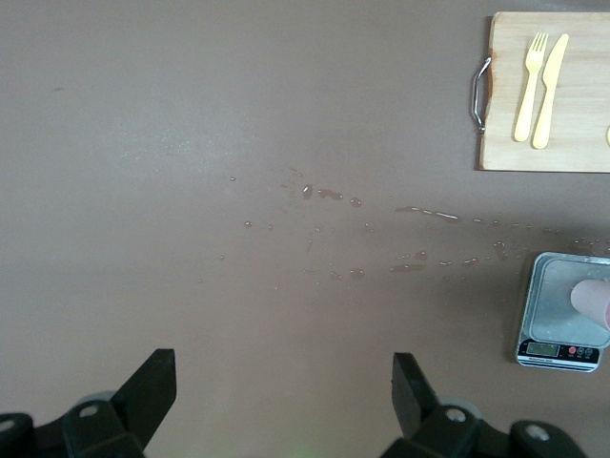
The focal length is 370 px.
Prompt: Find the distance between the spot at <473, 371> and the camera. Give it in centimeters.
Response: 66.3 centimeters

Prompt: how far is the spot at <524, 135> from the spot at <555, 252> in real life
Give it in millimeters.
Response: 209 millimeters

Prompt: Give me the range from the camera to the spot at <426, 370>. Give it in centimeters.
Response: 66.4 centimeters

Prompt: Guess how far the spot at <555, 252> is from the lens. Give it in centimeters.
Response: 62.8 centimeters

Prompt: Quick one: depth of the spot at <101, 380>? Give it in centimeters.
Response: 67.5 centimeters

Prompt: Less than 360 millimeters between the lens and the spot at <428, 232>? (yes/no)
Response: no

